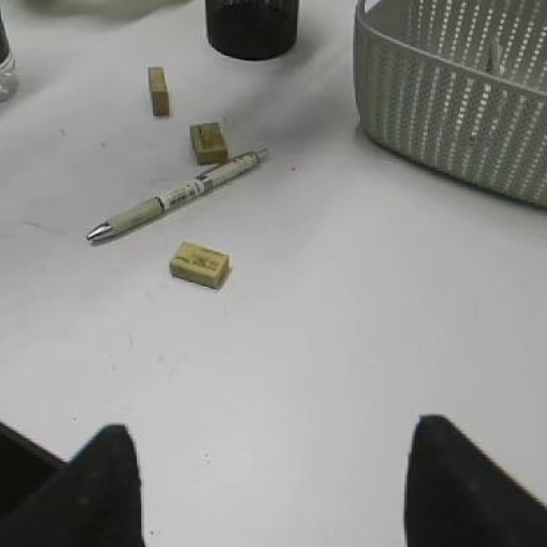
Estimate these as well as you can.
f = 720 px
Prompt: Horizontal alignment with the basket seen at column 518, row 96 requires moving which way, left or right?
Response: right

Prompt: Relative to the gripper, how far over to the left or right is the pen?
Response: 7.3cm to the left

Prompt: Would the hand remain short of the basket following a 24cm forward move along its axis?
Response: yes

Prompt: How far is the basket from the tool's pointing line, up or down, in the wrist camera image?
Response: 1.8cm up

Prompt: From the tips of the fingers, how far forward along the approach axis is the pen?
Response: about 36.7cm

